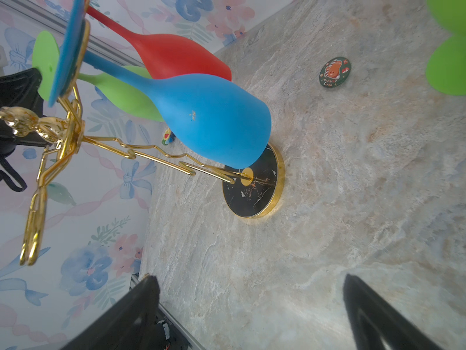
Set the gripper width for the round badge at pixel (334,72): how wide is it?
Around 4.6 centimetres.
